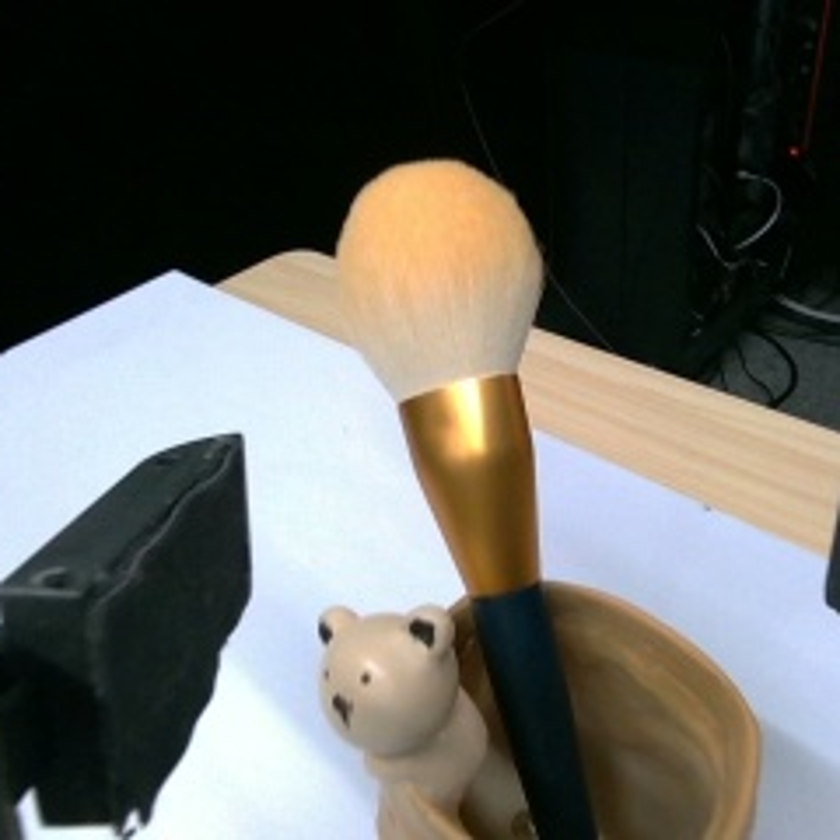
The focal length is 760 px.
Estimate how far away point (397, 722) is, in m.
0.138
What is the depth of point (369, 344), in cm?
17.0
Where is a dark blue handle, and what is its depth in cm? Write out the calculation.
Position in the image: (512, 628)
Endpoints: (506, 726), (570, 709)
Span in the image = √((570 - 506)² + (726 - 709)²) = 66 px
Actual span ≈ 1.4 cm
Depth = focal length · actual span / span in the image = 760 · 1.4 / 66 = 16.1 cm
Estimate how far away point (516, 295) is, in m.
0.165
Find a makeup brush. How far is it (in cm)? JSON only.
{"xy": [435, 246], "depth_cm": 15.8}
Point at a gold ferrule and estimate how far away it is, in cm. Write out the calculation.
Position in the image: (467, 432)
Endpoints: (456, 382), (507, 589)
Span in the image = √((507 - 456)² + (589 - 382)²) = 213 px
Actual span ≈ 4.6 cm
Depth = focal length · actual span / span in the image = 760 · 4.6 / 213 = 16.4 cm
